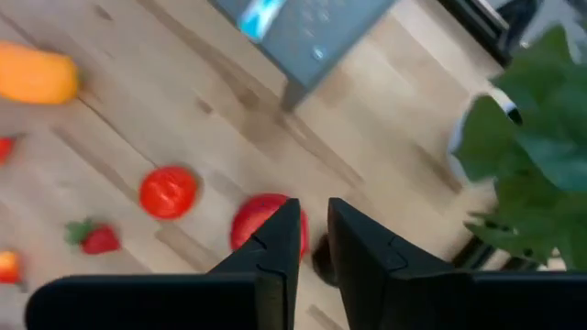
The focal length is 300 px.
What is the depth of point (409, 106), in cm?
34.8
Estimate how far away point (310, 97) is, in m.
0.34
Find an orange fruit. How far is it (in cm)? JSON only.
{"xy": [39, 82], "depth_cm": 27.5}
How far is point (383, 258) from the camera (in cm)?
6.4
